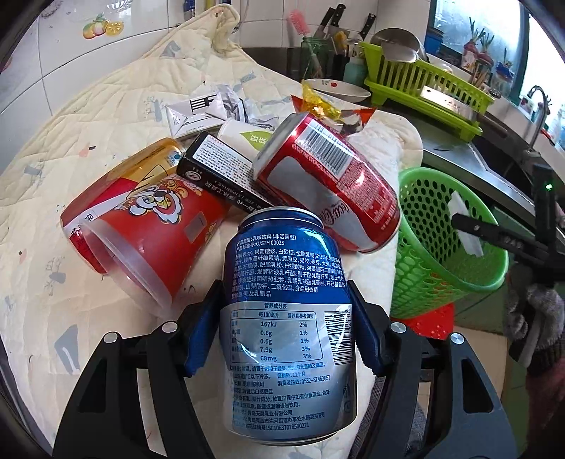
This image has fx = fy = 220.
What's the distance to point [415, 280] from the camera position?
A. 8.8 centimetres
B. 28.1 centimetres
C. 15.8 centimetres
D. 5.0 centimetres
B
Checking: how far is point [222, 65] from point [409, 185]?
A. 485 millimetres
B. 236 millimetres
A
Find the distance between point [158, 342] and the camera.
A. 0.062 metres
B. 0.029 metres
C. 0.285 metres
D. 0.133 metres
A
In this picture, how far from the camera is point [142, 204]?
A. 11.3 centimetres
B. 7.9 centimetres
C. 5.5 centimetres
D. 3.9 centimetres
A
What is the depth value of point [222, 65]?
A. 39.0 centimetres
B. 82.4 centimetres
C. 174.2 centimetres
A
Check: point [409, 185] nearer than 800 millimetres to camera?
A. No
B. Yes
B
